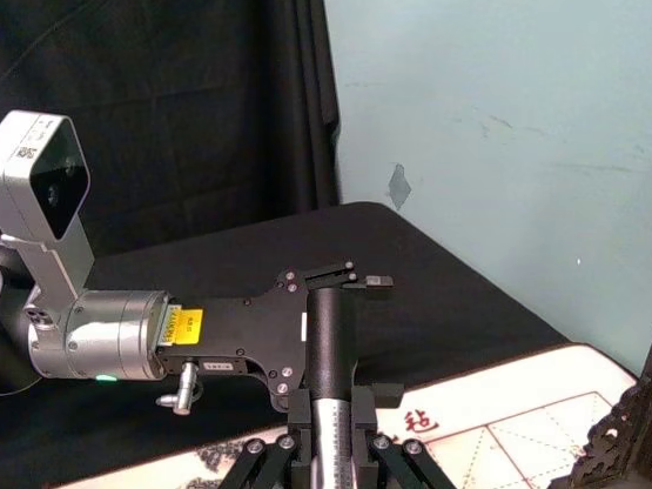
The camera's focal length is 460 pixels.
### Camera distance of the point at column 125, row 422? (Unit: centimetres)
40

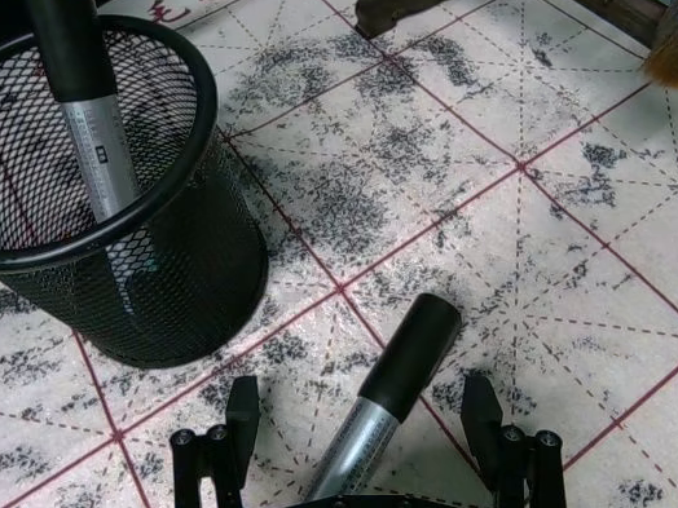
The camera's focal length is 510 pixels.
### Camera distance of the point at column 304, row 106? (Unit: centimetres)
26

